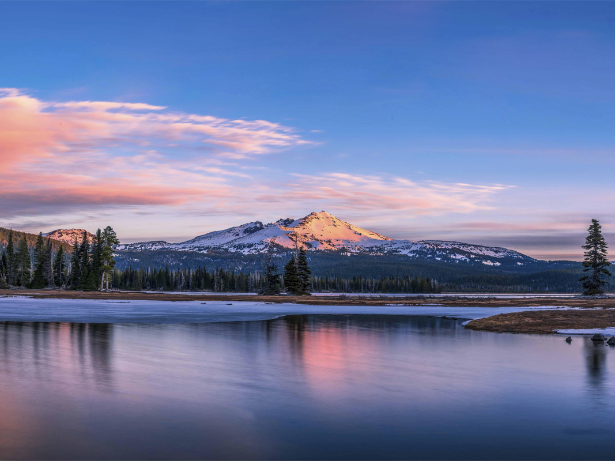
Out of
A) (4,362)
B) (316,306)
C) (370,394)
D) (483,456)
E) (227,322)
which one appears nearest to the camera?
(483,456)

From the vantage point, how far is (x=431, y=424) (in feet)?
45.2

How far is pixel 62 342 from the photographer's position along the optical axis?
3231 centimetres

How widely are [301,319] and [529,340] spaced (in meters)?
24.4

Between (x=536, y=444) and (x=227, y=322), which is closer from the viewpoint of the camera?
(x=536, y=444)

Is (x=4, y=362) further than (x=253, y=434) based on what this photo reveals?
Yes

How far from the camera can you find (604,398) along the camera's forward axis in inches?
637

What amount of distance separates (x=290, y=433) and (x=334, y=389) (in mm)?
5734

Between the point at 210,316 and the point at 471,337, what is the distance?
27.6 meters

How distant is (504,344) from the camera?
31.3 metres

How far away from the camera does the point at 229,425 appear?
14045mm

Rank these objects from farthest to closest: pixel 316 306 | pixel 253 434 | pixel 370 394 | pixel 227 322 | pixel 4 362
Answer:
pixel 316 306
pixel 227 322
pixel 4 362
pixel 370 394
pixel 253 434

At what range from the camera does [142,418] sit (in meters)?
14.8

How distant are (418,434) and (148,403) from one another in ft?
24.2

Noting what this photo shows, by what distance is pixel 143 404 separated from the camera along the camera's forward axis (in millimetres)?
16435

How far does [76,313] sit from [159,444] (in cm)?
4847

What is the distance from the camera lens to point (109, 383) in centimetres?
1986

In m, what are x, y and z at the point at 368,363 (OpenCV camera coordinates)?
(2.50, 5.42, 24.82)

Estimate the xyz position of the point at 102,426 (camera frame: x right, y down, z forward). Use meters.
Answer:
(-4.37, 4.26, 14.03)

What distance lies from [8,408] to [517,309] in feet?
196

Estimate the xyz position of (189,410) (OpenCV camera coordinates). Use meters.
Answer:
(-2.85, 4.46, 15.69)

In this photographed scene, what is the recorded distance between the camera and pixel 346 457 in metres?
11.3

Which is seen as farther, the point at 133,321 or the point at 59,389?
the point at 133,321
